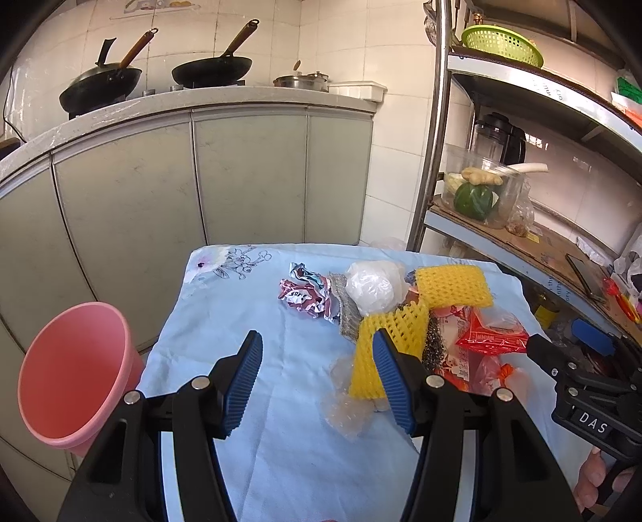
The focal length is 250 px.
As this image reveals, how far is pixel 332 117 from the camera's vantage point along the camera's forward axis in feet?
2.559

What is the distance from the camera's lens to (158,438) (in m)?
0.057

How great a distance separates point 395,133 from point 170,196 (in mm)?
879

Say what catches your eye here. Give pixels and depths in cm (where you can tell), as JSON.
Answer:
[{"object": "desk", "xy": [225, 321], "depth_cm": 26.4}, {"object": "pink bin", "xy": [76, 374]}]

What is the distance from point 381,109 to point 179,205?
88.2 cm

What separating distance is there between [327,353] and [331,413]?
85 millimetres

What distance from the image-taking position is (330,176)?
0.927 metres

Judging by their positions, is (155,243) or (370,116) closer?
(155,243)

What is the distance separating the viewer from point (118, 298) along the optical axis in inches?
21.35

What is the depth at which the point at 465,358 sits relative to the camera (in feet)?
0.687

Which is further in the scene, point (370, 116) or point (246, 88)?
point (370, 116)

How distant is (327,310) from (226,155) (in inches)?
22.69

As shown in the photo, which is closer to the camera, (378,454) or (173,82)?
(378,454)

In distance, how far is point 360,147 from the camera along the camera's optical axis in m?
0.963

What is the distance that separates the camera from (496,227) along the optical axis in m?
0.460

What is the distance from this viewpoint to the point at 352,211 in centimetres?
113.1

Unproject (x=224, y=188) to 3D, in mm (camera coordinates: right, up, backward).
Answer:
(-278, 246, -655)

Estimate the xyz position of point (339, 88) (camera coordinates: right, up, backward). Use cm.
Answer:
(8.8, 80.0, -85.4)
